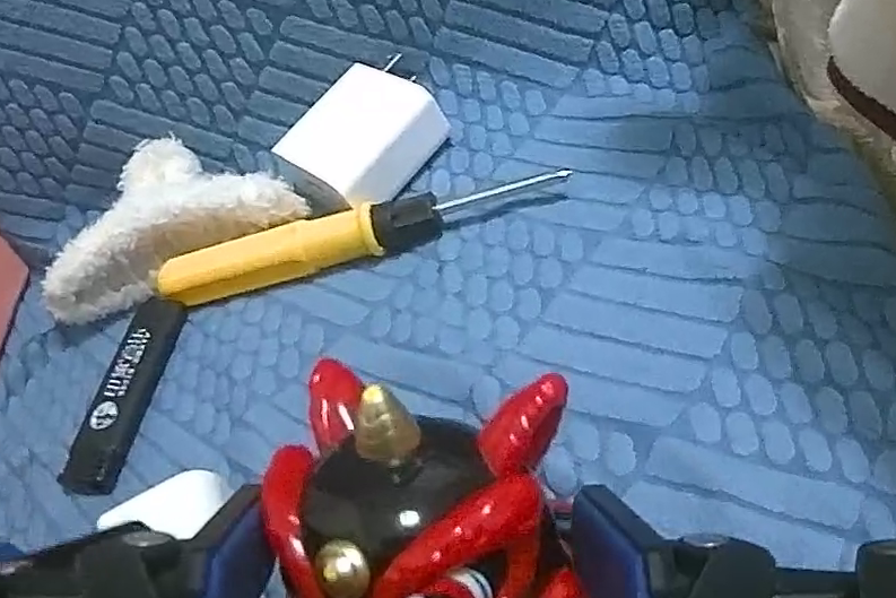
- Stretching a string straight from the camera to each, which of the white block at x=373, y=126 or the figurine needs less string?
A: the figurine
B: the white block
- A: the figurine
- Advising a photographer using on-camera flash on two matching objects: which risks being overexposed, the white block at x=373, y=126 or the figurine?
A: the figurine
B: the white block
- A: the figurine
